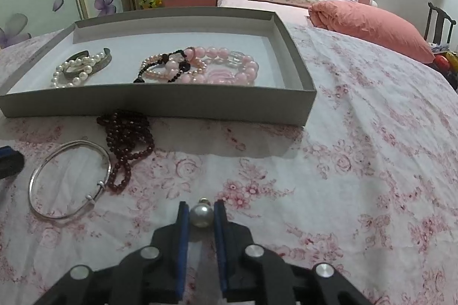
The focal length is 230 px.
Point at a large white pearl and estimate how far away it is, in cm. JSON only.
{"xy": [201, 215], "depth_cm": 12.2}
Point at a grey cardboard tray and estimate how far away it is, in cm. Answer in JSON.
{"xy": [286, 103], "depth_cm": 15.5}
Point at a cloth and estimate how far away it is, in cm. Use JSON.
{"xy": [386, 189], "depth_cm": 12.3}
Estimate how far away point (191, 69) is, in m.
0.218
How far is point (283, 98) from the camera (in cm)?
15.2
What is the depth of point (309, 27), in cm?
32.8
